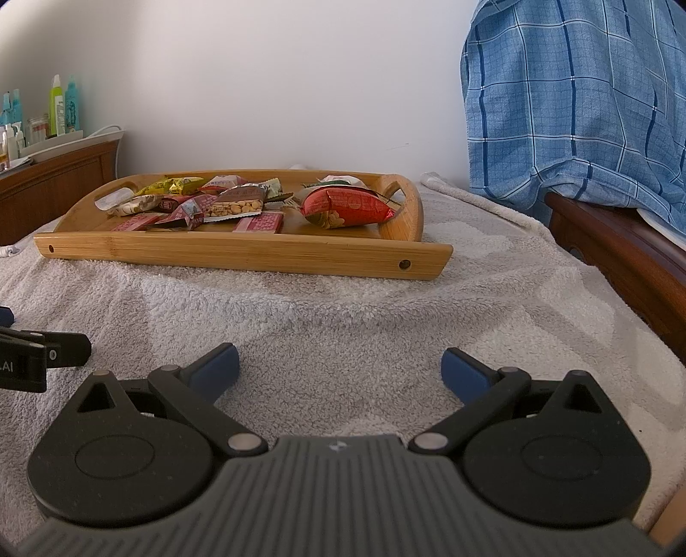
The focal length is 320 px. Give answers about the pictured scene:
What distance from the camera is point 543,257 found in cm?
26.5

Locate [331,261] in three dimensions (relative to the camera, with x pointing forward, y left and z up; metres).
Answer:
(0.206, 0.005, 0.008)

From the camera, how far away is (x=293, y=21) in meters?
0.507

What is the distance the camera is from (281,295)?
0.194 m

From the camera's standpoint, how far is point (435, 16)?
1.537 feet

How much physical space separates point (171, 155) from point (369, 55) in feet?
1.646

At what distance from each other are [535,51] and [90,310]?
0.692 meters

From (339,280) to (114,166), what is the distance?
736mm

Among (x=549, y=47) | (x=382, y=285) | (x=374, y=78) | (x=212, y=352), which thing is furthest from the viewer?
(x=374, y=78)

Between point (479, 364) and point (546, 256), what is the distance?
0.226 meters

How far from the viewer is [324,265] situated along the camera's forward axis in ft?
0.683

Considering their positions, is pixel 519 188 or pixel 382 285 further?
pixel 519 188

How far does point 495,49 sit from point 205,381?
63.9cm

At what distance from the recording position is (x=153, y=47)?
52.7cm

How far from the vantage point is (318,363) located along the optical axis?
0.150m

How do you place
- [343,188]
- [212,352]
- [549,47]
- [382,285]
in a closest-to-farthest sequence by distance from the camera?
1. [212,352]
2. [382,285]
3. [343,188]
4. [549,47]

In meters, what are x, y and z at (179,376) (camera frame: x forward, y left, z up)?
(0.087, 0.050, -0.032)

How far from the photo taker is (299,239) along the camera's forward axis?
0.200m

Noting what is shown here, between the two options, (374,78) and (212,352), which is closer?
(212,352)

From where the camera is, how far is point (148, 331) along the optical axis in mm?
159

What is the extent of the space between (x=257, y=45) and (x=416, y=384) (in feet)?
2.280

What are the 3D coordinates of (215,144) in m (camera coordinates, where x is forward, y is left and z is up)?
(0.641, 0.277, 0.290)
